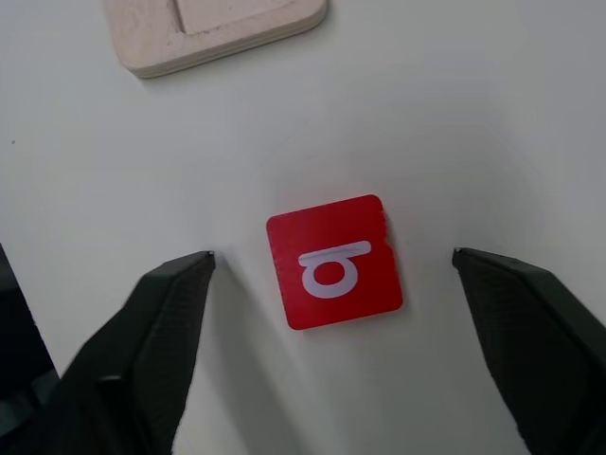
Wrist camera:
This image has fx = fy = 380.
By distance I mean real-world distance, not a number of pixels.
From pixel 393,435 to pixel 240,341 it is 5.4 cm.
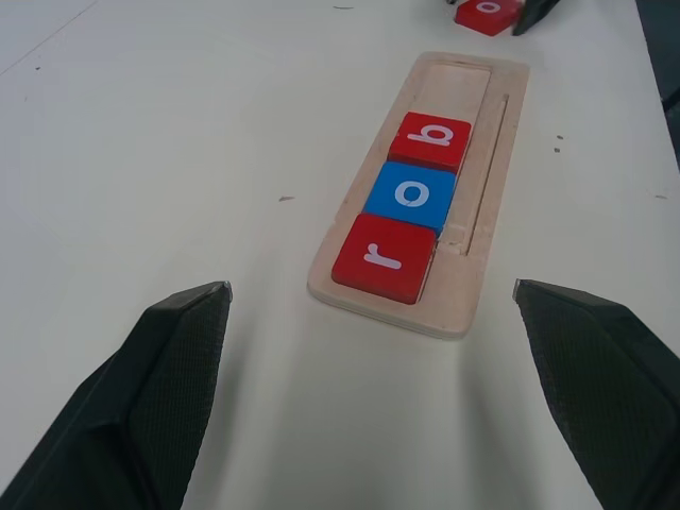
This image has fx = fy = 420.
From pixel 213,287 to pixel 444,185 it is 11.1 cm.
